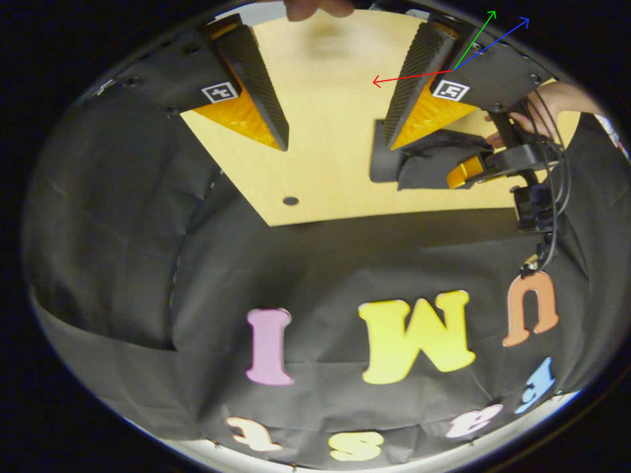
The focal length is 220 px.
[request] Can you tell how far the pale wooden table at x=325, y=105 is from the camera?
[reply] I'd estimate 336 mm.
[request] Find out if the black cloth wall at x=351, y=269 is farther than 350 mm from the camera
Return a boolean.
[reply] true
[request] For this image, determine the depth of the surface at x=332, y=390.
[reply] I'd estimate 470 mm.
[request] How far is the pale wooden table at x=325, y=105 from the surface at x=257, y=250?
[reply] Around 586 mm.
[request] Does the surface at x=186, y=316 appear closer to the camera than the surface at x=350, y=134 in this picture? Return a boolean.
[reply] false
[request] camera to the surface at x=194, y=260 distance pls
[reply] That's 766 mm.
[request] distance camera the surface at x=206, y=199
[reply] 931 mm from the camera.
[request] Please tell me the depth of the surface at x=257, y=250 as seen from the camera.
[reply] 753 mm, roughly.
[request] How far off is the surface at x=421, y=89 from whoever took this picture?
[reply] I'd estimate 65 mm.
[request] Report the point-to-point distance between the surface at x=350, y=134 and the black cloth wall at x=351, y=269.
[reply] I get 433 mm.
